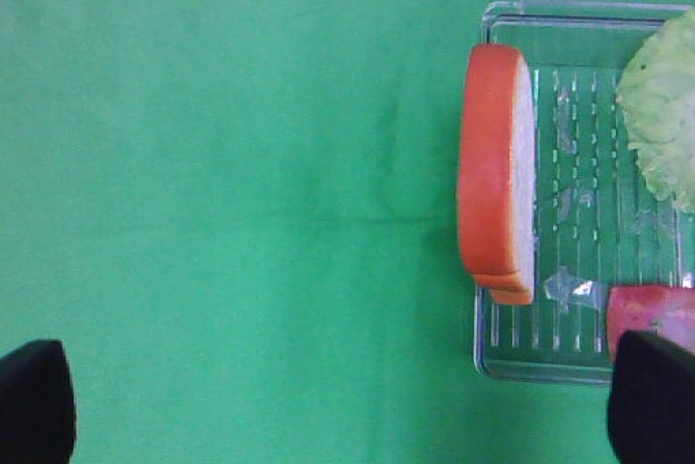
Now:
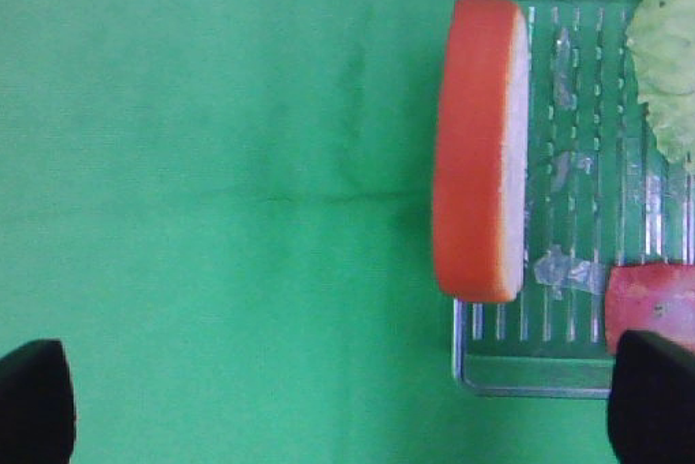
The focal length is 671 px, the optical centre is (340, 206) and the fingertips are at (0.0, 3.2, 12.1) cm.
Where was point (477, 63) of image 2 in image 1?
[489, 92]
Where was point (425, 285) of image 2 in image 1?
[449, 299]
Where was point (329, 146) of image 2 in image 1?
[367, 178]
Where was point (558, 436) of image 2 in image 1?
[567, 433]
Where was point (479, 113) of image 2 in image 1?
[492, 127]
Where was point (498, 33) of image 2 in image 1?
[505, 71]
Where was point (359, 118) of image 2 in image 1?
[392, 155]
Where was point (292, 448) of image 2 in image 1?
[332, 436]
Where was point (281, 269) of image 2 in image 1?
[325, 279]
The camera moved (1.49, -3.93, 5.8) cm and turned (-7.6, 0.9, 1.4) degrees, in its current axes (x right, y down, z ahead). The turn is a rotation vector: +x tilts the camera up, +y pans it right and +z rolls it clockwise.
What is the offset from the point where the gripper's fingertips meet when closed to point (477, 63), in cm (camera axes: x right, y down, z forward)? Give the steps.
Match in image 1: (489, 92)
Lens distortion: small
Without the rotation = (489, 92) rotated by (7.6, -0.9, -1.4) degrees = (479, -5)
Parallax in y = -5 - 63 = -68 px
Pixels from centre = -5 - 206 = -211 px
Depth = (focal length * move down - pixels from centre * move ahead) / parallax = (671 * (-3.93) - (-211) * 5.8) / (-68) = (-2637.03 - (-1223.8)) / (-68) = -1413.23 / (-68) = 20.8 cm
Right of the camera = (x - centre x) * depth / focal length = (477 - 340) * 20.8 / 671 = 4.2 cm
Down from the camera = (y - centre y) * depth / focal length = (63 - 206) * 20.8 / 671 = -4.4 cm
From the fingertips = (right, down, depth) - fingertips = (4.2, -4.4, 20.8) - (0.0, 3.2, 12.1) = (4.2, -7.6, 8.7) cm
If I closed now, would that point be between the fingertips? no
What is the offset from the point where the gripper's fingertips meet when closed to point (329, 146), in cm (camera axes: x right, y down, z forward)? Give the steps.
Match in image 1: (367, 178)
Lens distortion: small
Without the rotation = (367, 178) rotated by (7.6, -0.9, -1.4) degrees = (355, 87)
Parallax in y = 87 - 146 = -59 px
Pixels from centre = 87 - 206 = -119 px
Depth = (focal length * move down - pixels from centre * move ahead) / parallax = (671 * (-3.93) - (-119) * 5.8) / (-59) = (-2637.03 - (-690.2)) / (-59) = -1946.83 / (-59) = 33.0 cm
Right of the camera = (x - centre x) * depth / focal length = (329 - 340) * 33.0 / 671 = -0.5 cm
Down from the camera = (y - centre y) * depth / focal length = (146 - 206) * 33.0 / 671 = -3.0 cm
From the fingertips = (right, down, depth) - fingertips = (-0.5, -3.0, 33.0) - (0.0, 3.2, 12.1) = (-0.5, -6.2, 20.9) cm
If I closed now, would that point be between the fingertips? no
